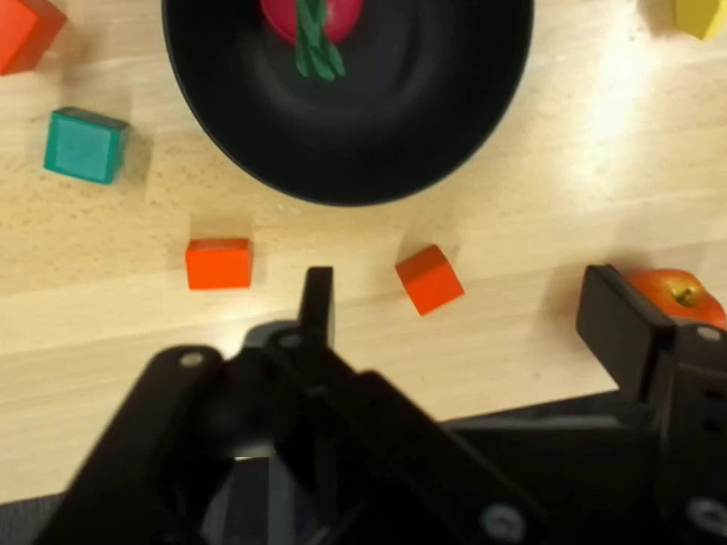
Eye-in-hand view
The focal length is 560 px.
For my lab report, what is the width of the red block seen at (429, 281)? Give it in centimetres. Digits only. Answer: 3.2
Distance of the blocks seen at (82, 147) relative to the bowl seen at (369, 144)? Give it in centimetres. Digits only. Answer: 15.5
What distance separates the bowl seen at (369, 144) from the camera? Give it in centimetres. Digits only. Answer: 32.5
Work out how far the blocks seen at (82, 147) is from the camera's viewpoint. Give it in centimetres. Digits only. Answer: 29.6
